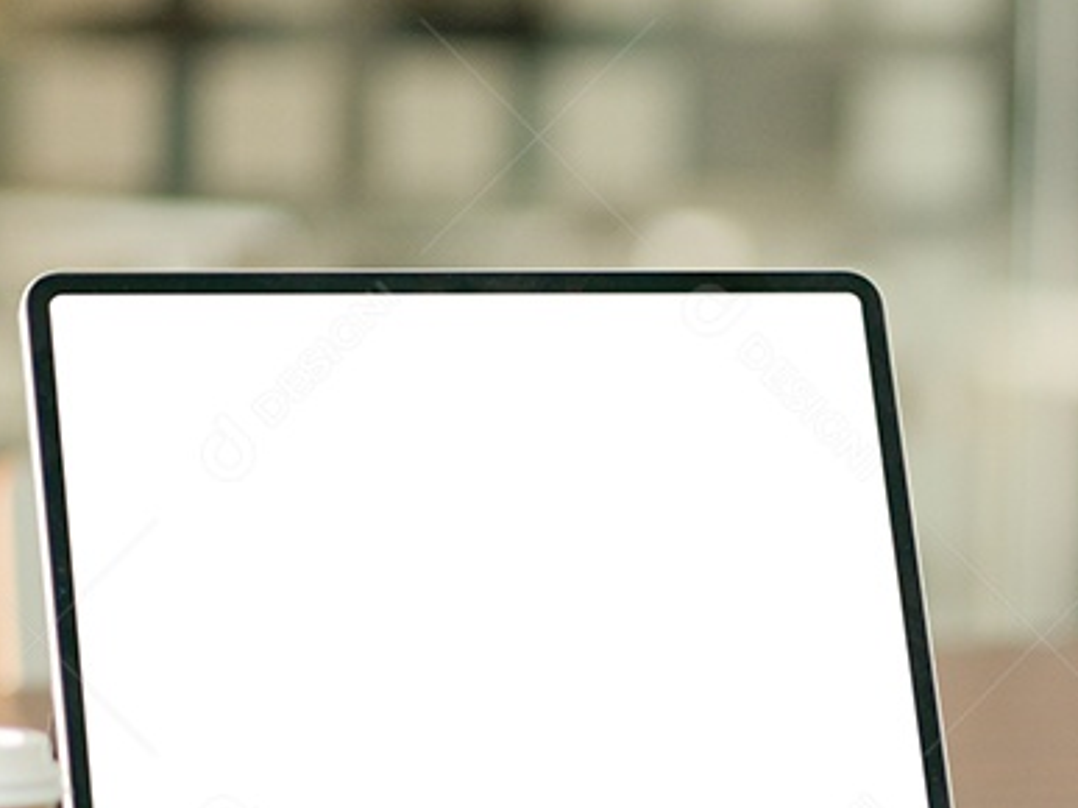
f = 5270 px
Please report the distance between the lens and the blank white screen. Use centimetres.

157 centimeters

